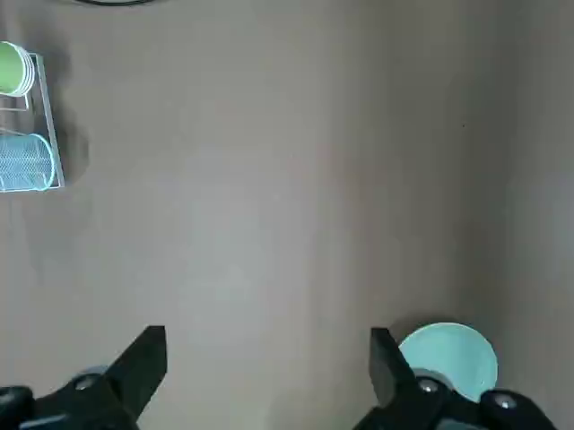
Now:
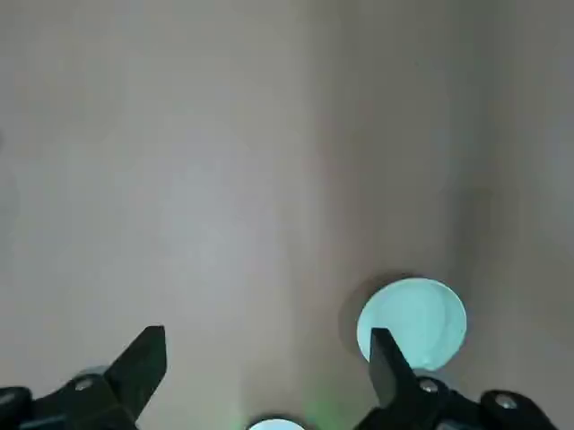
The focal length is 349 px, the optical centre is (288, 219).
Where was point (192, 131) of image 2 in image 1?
[258, 167]
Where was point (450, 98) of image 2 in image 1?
[491, 160]
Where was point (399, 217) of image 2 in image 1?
[436, 262]
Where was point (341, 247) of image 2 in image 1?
[380, 285]
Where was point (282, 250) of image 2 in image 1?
[325, 282]
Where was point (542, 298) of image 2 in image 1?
[569, 355]
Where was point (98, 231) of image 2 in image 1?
[160, 247]
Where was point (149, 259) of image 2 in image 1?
[202, 278]
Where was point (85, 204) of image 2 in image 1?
[153, 222]
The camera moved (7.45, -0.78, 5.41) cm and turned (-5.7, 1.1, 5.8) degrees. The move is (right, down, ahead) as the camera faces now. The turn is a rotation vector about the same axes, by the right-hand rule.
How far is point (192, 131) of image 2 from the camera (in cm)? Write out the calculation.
Same point in image 1: (258, 167)
Lens distortion: small
Without the rotation = (258, 167) rotated by (5.7, -1.1, -5.8) degrees = (244, 135)
Disparity in x = 244 - 192 = 52 px
Pixels from centre = 244 - 288 = -44 px
Depth = (focal length * move right - pixels from centre * move ahead) / disparity = (349 * 7.45 - (-44) * 5.41) / 52 = (2600.05 - (-238.04)) / 52 = 2838.09 / 52 = 54.6 cm
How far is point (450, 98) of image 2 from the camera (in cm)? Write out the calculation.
Same point in image 1: (491, 160)
Lens distortion: small
Without the rotation = (491, 160) rotated by (5.7, -1.1, -5.8) degrees = (478, 104)
Disparity in x = 478 - 450 = 28 px
Pixels from centre = 478 - 288 = 190 px
Depth = (focal length * move right - pixels from centre * move ahead) / disparity = (349 * 7.45 - 190 * 5.41) / 28 = (2600.05 - 1027.9) / 28 = 1572.15 / 28 = 56.1 cm
